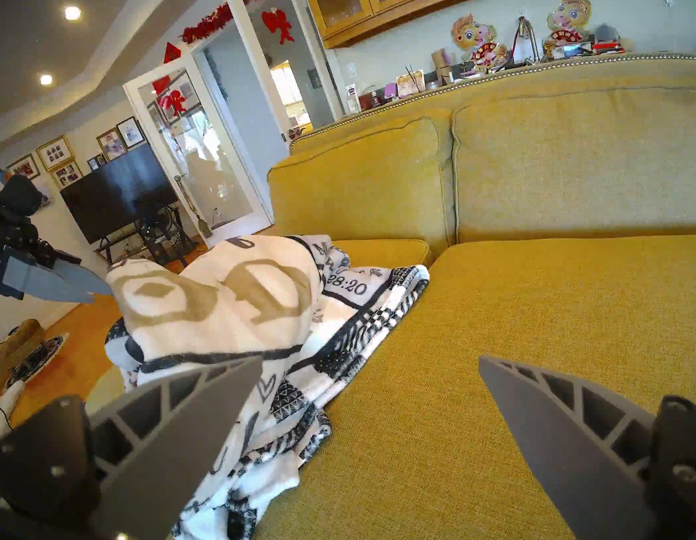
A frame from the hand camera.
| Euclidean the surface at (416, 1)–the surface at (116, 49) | 3.11 m |
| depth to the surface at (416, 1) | 1.63 m |
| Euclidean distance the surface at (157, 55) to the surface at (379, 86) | 2.73 m |
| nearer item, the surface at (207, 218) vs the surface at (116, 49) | The surface at (116, 49) |
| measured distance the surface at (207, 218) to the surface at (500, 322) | 4.10 m |
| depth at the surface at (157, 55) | 3.21 m |
